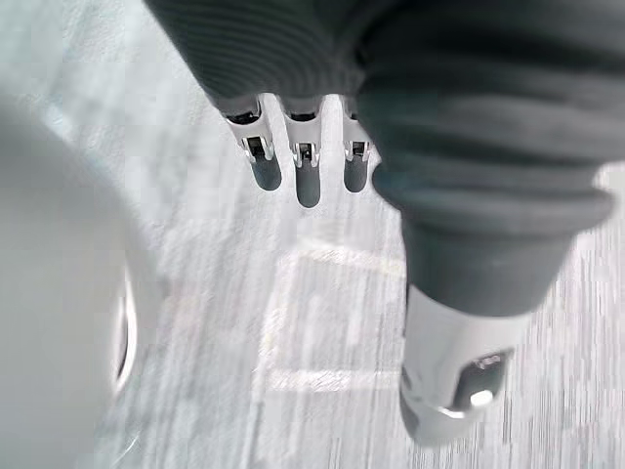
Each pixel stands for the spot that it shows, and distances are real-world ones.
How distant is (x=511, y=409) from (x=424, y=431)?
1.06 meters

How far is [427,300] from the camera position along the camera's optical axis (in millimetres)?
64

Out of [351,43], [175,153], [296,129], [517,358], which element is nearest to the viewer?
[351,43]

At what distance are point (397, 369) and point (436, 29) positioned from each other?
2.508 ft

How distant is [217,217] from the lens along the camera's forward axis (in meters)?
0.53

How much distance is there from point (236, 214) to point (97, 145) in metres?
0.23

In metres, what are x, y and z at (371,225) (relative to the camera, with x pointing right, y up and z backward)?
(0.120, 0.041, -0.700)

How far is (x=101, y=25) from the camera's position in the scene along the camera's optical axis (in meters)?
0.47

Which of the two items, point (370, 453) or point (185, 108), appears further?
point (370, 453)

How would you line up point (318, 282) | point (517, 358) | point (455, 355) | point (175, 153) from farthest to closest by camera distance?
point (517, 358)
point (318, 282)
point (175, 153)
point (455, 355)

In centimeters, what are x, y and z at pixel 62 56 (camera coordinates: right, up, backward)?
(-38.8, 28.0, -44.1)

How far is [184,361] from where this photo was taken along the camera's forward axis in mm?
491

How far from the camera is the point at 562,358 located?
3.543 feet

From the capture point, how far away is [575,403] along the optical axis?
110.1 cm

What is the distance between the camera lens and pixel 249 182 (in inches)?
22.31

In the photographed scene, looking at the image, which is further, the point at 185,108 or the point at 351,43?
the point at 185,108

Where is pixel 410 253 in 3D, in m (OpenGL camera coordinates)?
(0.019, -0.002, -0.063)

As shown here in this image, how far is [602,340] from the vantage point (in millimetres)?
1244

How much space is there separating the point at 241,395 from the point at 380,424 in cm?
34.0

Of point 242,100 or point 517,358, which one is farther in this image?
point 517,358

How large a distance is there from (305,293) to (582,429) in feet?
4.25

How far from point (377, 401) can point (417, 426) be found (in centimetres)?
64.1

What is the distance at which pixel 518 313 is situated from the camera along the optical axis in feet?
0.20
